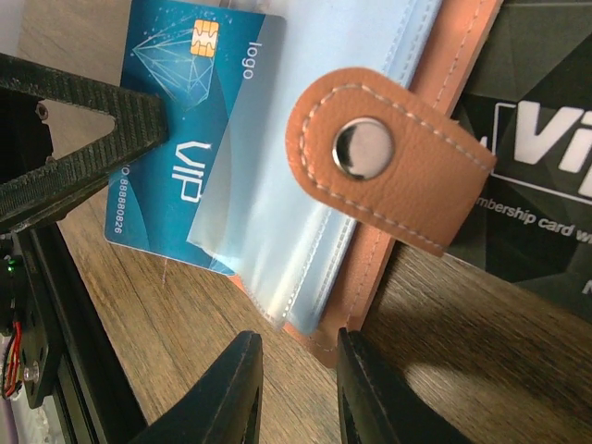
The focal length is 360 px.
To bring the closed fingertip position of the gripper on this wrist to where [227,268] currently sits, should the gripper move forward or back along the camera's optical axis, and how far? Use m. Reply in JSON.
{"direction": "forward", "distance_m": 0.022}

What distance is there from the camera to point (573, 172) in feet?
0.219

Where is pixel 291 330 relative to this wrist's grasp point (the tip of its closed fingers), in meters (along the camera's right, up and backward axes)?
(-0.002, 0.003, -0.008)

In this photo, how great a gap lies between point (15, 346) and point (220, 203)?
0.293 m

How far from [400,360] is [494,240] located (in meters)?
0.037

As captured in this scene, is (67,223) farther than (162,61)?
Yes

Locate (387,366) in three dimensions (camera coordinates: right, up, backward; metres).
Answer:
(0.018, -0.029, -0.071)

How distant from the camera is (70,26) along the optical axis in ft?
0.935

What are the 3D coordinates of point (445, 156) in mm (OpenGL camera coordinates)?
(26, 11, -62)

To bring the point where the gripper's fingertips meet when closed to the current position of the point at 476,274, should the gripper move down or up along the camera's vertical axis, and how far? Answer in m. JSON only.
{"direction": "up", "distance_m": 0.023}

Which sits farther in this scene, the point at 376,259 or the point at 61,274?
the point at 61,274

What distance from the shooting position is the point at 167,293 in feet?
0.541

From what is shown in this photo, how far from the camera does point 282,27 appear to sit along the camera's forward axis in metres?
0.105

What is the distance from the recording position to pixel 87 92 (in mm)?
113

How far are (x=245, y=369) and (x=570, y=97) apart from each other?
0.273ft

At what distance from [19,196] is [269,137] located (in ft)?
0.267

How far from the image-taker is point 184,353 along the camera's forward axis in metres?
0.154

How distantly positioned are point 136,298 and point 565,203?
0.183 meters

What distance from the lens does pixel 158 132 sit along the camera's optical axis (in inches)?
4.64

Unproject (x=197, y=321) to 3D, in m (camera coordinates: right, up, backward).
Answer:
(-0.040, -0.041, -0.148)

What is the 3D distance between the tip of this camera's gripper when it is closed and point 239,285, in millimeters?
41

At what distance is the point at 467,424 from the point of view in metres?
0.078

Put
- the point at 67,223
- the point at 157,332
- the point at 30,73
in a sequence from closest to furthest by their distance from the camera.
the point at 30,73
the point at 157,332
the point at 67,223

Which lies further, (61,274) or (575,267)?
(61,274)

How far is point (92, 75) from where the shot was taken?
0.804ft

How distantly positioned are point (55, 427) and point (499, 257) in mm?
307

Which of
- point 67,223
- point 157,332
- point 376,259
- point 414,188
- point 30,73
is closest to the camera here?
point 414,188
